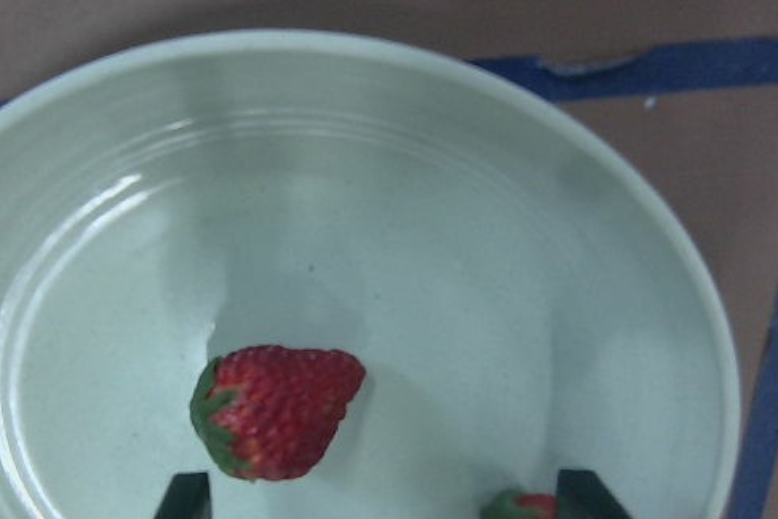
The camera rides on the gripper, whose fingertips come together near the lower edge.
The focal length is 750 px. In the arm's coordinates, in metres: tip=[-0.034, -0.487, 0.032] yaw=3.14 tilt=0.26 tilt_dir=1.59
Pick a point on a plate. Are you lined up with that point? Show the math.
Plate: pixel (192, 200)
Spot straight below the gripper: (379, 433)
Error right in the picture ≈ -0.038 m
Error up in the picture ≈ 0.061 m
Picture right, in the arm's axes = (cos(yaw), sin(yaw)) = (cos(3.14), sin(3.14)) = (-1.000, 0.002)
Picture up, in the arm's axes = (-sin(yaw), cos(yaw)) = (-0.002, -1.000)
Move = error right × picture right + error up × picture up = -0.038 × (-1.000, 0.002) + 0.061 × (-0.002, -1.000) = (0.038, -0.061) m
New position = tip + move = (-0.034, -0.487) + (0.038, -0.061) = (0.004, -0.548) m
Length of the move = √(0.038² + (-0.061)²) = 0.072 m
Lined up (within 0.02 m)? 0.072 ≥ 0.02, so no
